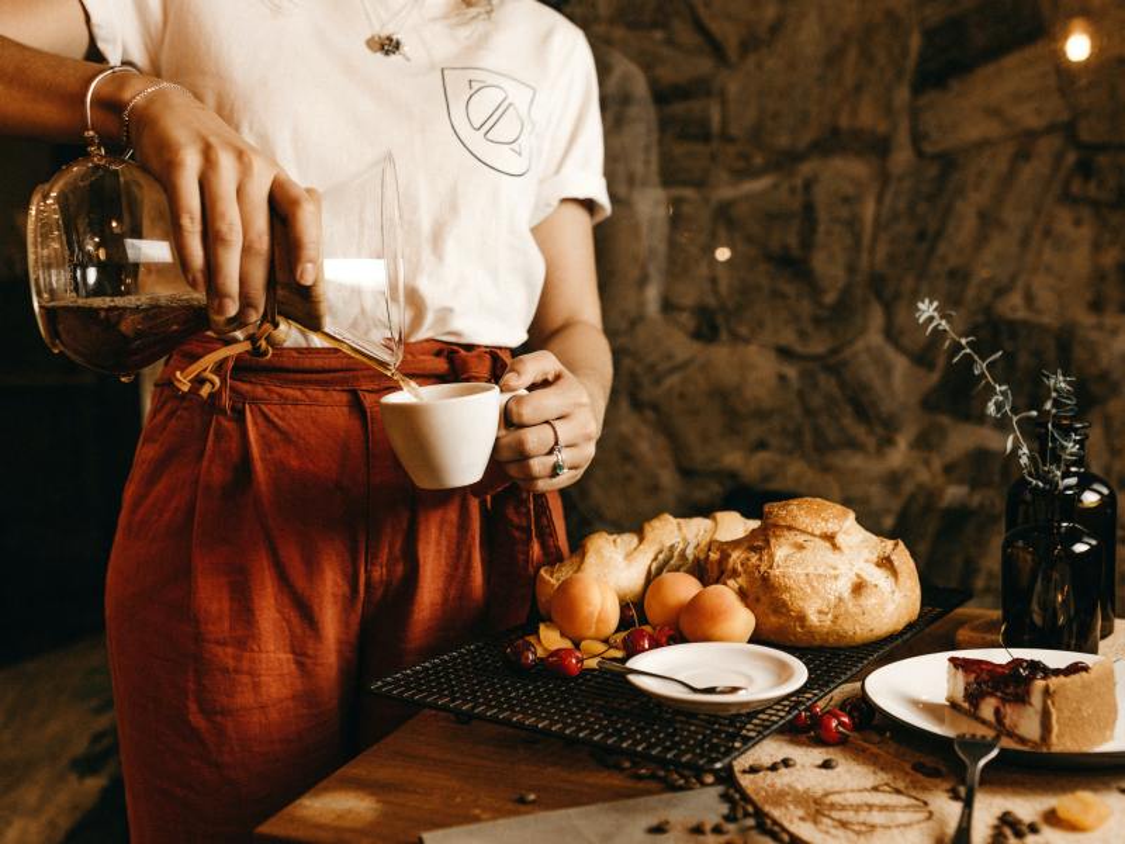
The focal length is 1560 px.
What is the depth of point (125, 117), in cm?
94.1
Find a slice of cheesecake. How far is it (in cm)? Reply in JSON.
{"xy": [1038, 701], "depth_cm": 93.0}
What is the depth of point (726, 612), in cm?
107.7
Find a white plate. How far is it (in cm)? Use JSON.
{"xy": [719, 671], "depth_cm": 100.1}
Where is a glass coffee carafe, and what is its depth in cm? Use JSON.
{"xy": [151, 293], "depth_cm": 89.1}
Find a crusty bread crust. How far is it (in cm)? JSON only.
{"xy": [819, 577], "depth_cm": 109.9}
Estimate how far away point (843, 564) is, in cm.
112.3
